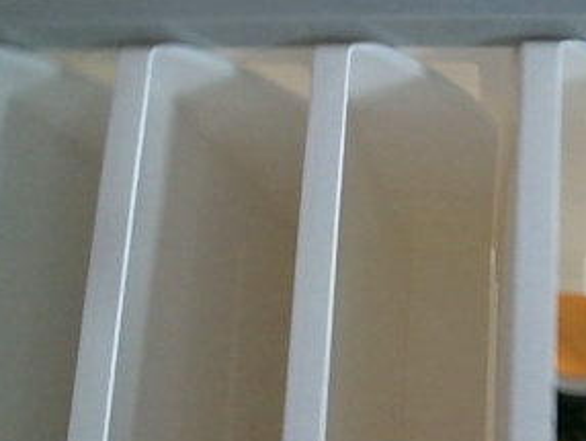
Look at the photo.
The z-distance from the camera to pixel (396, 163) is 33.8 cm.
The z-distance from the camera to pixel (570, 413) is 26.1 cm.
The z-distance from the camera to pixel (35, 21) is 27.8 cm.
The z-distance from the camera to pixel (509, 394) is 21.7 cm.
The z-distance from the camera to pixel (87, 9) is 27.4 cm.
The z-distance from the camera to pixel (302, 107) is 30.1 cm.
